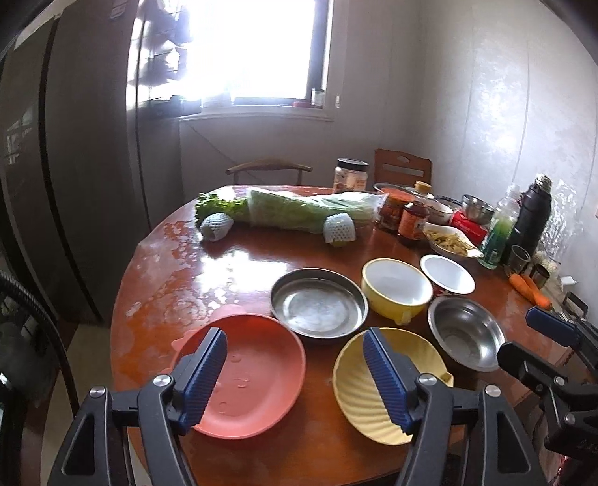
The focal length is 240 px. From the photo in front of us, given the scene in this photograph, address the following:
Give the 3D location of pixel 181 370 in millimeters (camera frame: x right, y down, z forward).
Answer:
(-44, 47, 74)

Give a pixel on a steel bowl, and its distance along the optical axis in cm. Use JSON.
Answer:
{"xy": [464, 331], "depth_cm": 30.5}

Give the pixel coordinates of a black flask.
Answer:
(532, 217)

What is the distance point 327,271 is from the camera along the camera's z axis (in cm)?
38.0

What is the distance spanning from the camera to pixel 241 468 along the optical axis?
0.141 m

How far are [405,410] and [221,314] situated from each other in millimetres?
290

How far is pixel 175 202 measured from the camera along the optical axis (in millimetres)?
1223

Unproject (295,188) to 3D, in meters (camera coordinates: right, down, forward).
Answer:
(-0.011, -0.187, 0.818)

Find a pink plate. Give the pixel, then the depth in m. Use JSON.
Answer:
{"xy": [256, 379], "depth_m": 0.226}

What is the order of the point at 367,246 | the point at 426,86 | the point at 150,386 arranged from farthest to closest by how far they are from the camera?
the point at 426,86 → the point at 367,246 → the point at 150,386

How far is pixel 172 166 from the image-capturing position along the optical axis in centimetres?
114.0

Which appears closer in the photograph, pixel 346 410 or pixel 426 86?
pixel 346 410

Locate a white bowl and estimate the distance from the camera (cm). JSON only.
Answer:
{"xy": [447, 274], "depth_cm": 38.9}

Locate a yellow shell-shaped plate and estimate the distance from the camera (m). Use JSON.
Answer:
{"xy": [362, 394], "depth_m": 0.216}

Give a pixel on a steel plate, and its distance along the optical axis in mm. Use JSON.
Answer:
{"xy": [319, 303], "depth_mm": 345}

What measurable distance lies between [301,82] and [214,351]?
1614 mm

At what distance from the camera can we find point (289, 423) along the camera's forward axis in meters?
0.189

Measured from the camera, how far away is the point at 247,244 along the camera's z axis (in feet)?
1.558

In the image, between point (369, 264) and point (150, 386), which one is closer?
point (150, 386)

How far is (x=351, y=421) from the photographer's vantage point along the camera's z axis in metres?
0.172

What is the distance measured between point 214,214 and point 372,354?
461 mm

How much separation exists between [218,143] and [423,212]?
121.5cm

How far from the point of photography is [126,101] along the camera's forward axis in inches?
21.95
